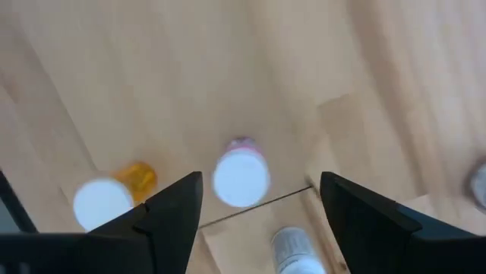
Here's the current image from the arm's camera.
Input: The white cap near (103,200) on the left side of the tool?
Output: yes
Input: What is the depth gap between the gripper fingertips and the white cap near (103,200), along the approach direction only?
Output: 62 mm
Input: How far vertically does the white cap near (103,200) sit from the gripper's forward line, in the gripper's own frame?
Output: down by 54 mm
